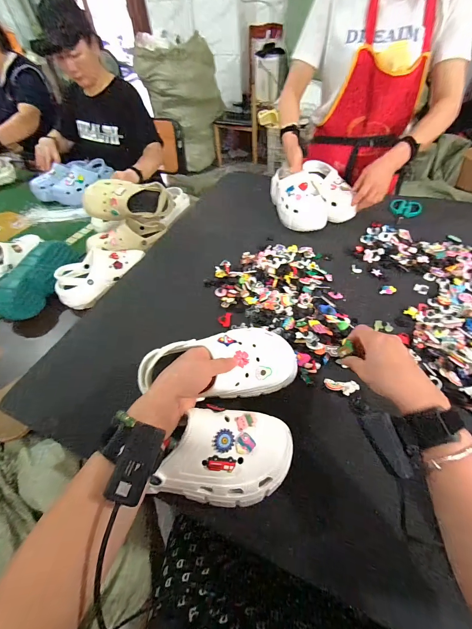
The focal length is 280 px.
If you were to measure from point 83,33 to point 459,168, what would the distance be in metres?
2.253

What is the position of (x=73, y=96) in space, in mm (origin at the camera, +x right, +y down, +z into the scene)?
(-745, -1003, 1303)

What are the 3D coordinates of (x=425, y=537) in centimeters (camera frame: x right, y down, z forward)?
(24.1, 28.2, 35.4)

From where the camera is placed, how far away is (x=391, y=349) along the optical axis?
0.348 m

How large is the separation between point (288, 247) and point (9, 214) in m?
1.054

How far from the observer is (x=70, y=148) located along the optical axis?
1404 millimetres

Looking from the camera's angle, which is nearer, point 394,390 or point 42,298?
point 394,390

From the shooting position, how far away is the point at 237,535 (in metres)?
0.470

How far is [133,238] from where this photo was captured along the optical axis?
0.838 meters

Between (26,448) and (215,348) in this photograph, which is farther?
(26,448)

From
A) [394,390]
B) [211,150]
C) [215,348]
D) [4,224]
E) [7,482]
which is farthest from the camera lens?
[211,150]

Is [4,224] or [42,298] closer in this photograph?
[42,298]

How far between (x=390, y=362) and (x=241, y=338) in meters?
0.208

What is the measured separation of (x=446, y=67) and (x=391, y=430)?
89.6 cm

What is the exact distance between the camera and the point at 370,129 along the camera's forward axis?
2.570ft

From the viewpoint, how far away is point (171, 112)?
219.4cm

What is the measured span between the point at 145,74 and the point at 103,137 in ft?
4.505

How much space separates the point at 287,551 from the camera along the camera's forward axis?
0.416 meters

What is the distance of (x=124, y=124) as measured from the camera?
130.7cm

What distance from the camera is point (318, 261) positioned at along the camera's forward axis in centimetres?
69.0

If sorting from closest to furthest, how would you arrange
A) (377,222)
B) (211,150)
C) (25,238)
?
1. (377,222)
2. (25,238)
3. (211,150)

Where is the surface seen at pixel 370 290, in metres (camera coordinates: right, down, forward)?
(0.301, -0.054, 0.621)

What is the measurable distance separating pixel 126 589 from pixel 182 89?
2711mm
